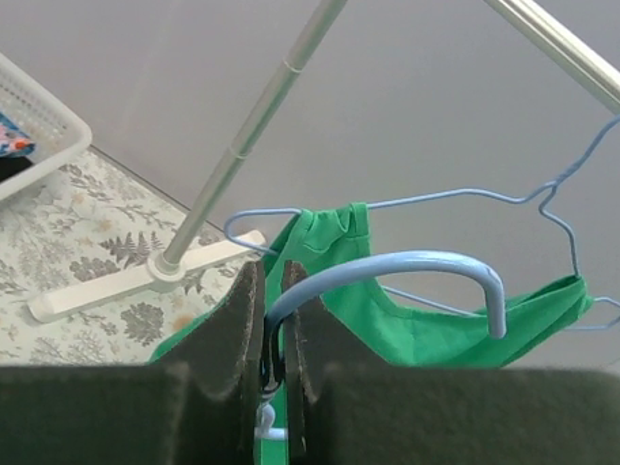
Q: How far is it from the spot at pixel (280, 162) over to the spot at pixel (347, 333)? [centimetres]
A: 71.0 cm
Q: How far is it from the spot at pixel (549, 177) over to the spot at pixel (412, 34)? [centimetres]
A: 25.4 cm
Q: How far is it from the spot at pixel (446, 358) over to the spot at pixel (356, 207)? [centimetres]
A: 19.8 cm
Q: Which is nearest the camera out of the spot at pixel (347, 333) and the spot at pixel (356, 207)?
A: The spot at pixel (347, 333)
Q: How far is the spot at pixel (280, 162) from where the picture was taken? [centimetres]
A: 79.0 cm
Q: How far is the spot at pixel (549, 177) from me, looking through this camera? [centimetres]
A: 69.4 cm
